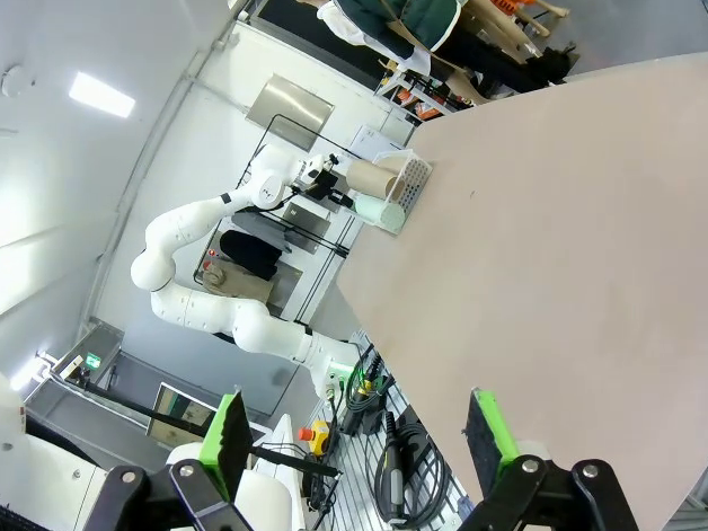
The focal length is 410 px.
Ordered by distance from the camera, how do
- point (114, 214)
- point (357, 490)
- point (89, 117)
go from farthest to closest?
point (114, 214) → point (89, 117) → point (357, 490)

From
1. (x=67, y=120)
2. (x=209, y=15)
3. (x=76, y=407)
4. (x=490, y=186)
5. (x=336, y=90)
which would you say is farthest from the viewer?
(x=336, y=90)

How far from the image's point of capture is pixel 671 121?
13.93 inches

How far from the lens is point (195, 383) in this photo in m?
4.310

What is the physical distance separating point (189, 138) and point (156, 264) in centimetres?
362.1

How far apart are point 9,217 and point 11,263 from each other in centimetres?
41.7

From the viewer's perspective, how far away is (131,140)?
11.293 ft

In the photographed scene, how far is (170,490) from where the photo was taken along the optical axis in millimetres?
85

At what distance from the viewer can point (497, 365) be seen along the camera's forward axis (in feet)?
1.570

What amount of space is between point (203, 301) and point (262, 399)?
12.305 feet

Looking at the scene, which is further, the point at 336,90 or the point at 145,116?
the point at 336,90

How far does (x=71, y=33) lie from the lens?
5.937ft

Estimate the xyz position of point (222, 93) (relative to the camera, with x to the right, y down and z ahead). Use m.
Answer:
(-1.421, -1.884, 4.030)

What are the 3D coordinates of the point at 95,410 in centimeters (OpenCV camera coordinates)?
(-233.7, 128.8, 300.5)

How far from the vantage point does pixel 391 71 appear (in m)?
3.287

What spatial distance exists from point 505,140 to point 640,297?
467 millimetres

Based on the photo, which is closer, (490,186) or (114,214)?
(490,186)

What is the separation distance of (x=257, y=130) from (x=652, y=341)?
14.370ft

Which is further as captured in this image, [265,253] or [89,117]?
[265,253]

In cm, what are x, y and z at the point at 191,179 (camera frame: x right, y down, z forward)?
(-177.5, -94.6, 417.2)

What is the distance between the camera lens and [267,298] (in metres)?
4.306

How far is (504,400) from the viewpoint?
43.8 cm

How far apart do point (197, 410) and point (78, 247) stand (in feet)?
10.368
